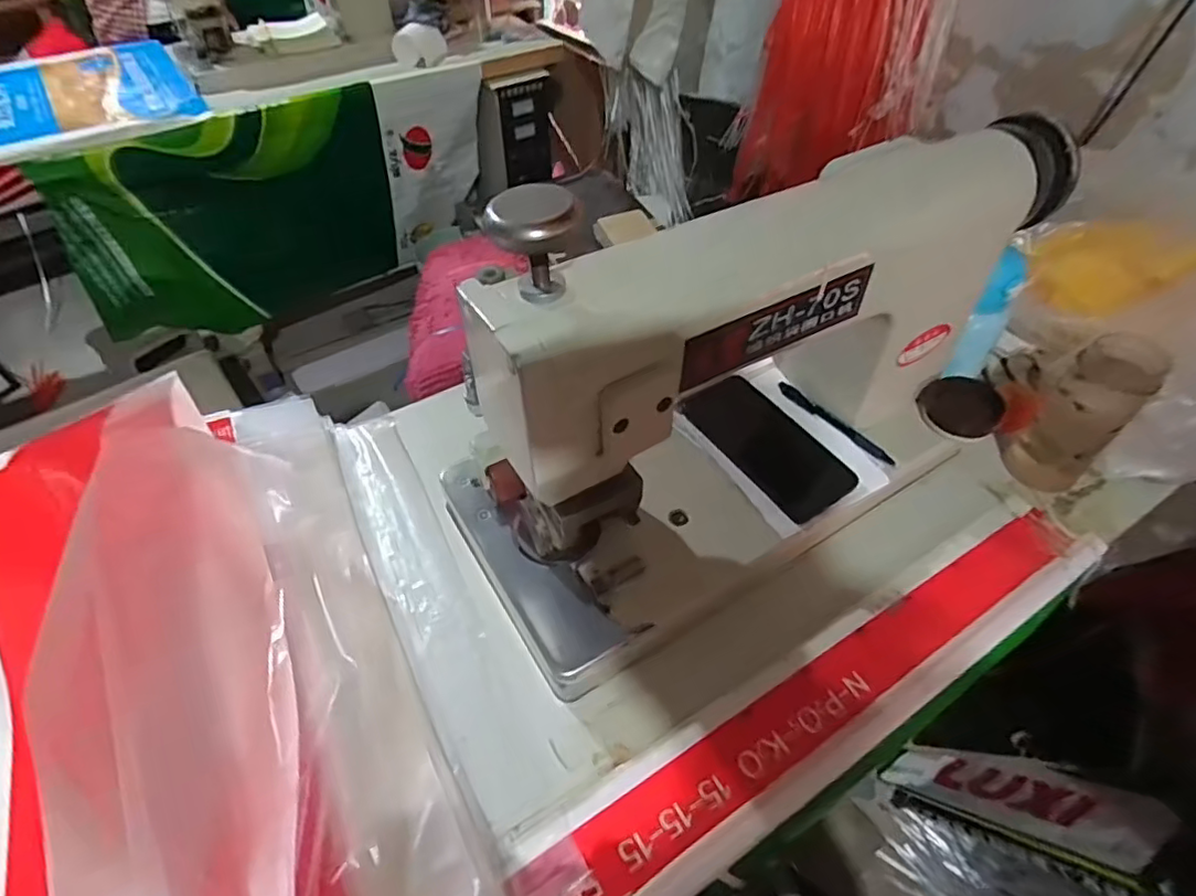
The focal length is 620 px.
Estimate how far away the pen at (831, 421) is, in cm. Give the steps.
Edges: (778, 384), (895, 465)
Actual span across the view ≈ 14.2 cm
Apparent span = √((895 − 778)² + (465 − 384)²) = 142 px
Distance from the camera = focal length × actual span ÷ apparent span = 620 × 14.2 ÷ 142 = 62.0 cm
